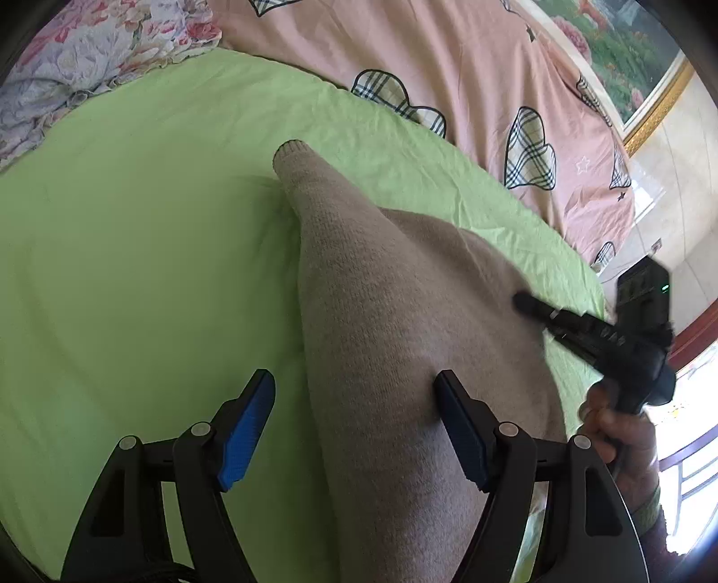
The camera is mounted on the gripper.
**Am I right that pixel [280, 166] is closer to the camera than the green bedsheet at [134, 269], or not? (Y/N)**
N.

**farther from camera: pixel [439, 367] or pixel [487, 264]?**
Pixel [487, 264].

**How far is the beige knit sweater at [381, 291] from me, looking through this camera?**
It's 0.132m away.

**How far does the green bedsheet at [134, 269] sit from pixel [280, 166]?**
About 0.128m.

